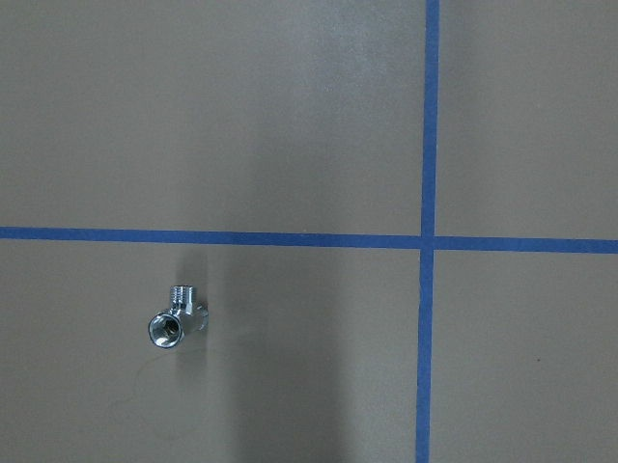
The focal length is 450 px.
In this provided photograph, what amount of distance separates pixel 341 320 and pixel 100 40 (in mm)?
305

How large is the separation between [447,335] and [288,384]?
0.13 m

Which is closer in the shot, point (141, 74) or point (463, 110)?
point (463, 110)

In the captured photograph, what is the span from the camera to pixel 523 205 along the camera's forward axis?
0.34 meters

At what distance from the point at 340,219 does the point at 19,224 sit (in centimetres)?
27.1

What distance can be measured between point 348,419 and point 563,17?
1.135ft

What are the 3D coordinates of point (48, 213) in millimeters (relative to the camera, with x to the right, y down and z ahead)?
(-218, -14, 375)

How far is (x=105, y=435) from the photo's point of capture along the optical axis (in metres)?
0.37

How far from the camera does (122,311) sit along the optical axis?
0.37 metres

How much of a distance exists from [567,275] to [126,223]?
0.35 m

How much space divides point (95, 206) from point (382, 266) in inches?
9.47

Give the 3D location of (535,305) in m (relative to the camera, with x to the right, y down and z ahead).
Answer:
(0.169, 0.055, 0.333)

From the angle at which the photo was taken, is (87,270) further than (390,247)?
Yes

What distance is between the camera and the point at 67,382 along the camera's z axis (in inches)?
14.59

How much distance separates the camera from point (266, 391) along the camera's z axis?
0.35 meters

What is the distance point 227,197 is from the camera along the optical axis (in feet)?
1.18

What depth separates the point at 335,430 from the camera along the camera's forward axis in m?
0.35

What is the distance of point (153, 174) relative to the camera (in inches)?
14.42

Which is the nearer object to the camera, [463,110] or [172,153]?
[463,110]

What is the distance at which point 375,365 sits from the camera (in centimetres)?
34.4

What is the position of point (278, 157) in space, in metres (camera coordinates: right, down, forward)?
(-0.023, -0.058, 0.355)
